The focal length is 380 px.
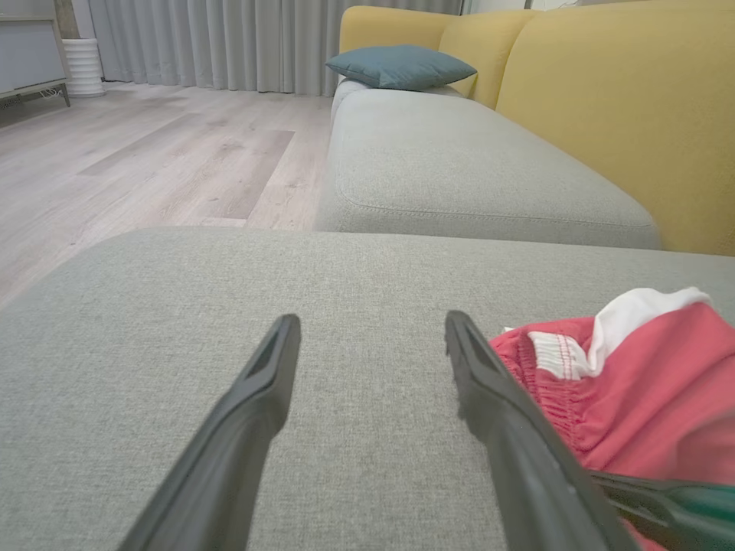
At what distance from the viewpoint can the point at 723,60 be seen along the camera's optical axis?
0.555 meters

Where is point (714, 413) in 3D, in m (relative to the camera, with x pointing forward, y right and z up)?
(0.150, 0.149, -0.059)

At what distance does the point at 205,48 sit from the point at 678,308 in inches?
152.02

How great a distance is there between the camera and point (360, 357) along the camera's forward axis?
0.226m

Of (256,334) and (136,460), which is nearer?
(136,460)

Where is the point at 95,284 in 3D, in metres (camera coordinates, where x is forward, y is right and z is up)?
(0.290, -0.213, -0.007)

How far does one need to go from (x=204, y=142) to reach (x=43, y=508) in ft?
6.692

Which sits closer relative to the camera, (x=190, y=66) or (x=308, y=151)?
(x=308, y=151)

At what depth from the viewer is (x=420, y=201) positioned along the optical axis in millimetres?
557

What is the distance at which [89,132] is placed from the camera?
1906mm

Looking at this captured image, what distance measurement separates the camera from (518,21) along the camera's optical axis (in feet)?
4.505

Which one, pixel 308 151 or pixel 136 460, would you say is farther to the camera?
pixel 308 151

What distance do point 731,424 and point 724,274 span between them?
303mm

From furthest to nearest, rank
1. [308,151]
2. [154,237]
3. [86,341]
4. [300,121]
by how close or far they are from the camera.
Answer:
1. [300,121]
2. [308,151]
3. [154,237]
4. [86,341]

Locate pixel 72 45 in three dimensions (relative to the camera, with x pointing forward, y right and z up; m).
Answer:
(2.417, -1.928, 1.508)

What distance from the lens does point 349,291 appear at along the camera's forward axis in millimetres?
287

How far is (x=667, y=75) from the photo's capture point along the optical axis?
0.662 meters

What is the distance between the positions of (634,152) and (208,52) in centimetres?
349.4

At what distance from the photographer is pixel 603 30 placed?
0.869 m

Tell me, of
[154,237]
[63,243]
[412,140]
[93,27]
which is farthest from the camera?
[93,27]

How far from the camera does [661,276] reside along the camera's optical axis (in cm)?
34.1

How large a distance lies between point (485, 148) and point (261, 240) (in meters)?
0.529

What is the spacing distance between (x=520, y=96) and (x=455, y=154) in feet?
2.534
